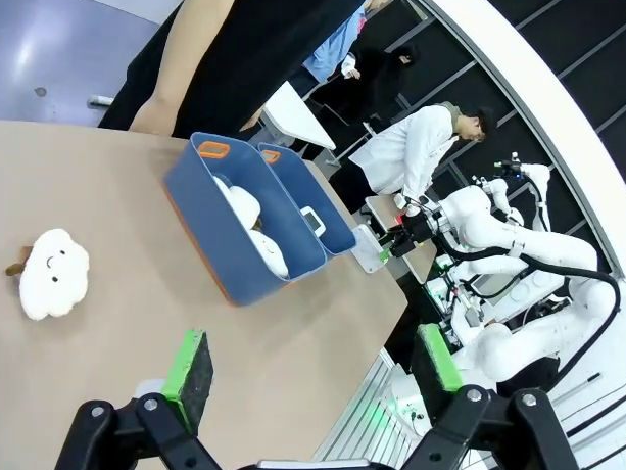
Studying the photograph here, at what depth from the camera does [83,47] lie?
6.296ft

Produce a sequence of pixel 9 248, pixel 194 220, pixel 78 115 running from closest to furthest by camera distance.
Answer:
pixel 9 248 < pixel 194 220 < pixel 78 115

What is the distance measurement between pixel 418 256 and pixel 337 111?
68.92 inches

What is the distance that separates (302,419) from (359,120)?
3.208 metres

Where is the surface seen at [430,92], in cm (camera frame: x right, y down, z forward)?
(147.6, -179.4, 427.1)

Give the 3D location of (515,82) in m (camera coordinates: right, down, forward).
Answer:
(2.364, -1.791, 3.632)

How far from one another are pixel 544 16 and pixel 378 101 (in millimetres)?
2584

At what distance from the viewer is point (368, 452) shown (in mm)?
791

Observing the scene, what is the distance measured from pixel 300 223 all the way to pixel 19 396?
1.754ft

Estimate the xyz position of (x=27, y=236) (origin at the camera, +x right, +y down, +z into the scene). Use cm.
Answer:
(-31.1, 0.1, 31.8)

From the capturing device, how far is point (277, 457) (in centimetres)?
41.8

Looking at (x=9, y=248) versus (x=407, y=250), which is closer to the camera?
(x=9, y=248)

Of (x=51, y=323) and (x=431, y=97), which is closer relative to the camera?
(x=51, y=323)

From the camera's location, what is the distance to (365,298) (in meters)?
0.932

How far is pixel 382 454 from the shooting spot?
0.825 meters

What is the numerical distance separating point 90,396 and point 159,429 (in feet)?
0.932

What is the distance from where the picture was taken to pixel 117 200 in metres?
0.463

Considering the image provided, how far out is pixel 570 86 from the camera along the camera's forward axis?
3.292 metres

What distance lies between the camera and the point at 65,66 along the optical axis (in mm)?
1695

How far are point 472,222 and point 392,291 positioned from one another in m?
0.362

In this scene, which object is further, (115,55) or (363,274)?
(115,55)

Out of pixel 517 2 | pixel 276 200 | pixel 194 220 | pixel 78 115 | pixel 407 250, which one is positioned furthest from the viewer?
pixel 517 2

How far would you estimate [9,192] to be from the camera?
0.321m
